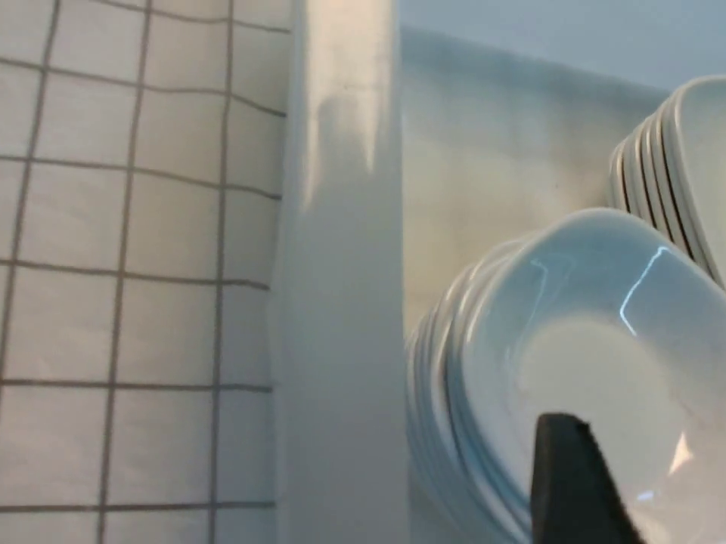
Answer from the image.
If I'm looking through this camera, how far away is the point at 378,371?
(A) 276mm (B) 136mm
(B)
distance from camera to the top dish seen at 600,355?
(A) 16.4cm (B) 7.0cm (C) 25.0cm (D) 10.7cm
(C)
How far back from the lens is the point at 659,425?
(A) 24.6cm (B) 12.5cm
(A)
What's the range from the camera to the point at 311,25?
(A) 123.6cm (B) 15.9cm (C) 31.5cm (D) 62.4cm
(B)
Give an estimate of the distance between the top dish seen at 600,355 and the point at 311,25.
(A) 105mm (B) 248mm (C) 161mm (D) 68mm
(C)
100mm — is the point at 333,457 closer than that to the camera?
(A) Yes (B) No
(B)
